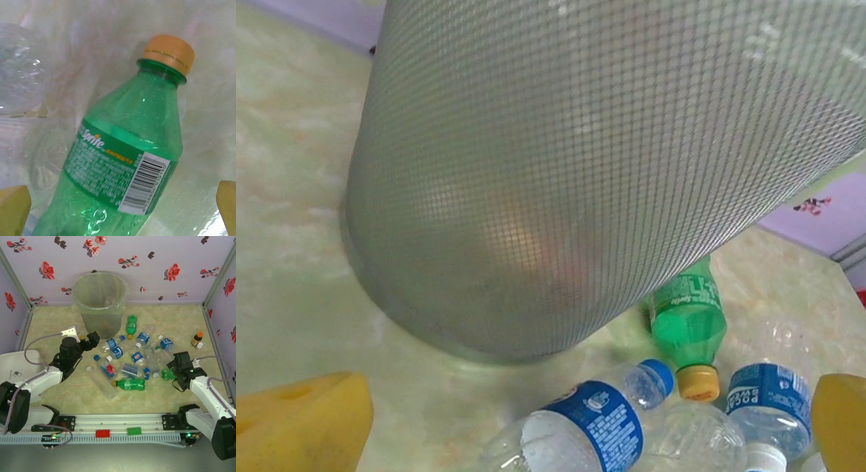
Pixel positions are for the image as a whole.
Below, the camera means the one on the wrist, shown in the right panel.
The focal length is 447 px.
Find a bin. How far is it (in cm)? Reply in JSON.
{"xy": [596, 163], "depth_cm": 16.4}
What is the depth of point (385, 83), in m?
0.201
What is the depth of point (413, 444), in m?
0.233
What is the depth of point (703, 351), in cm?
34.9
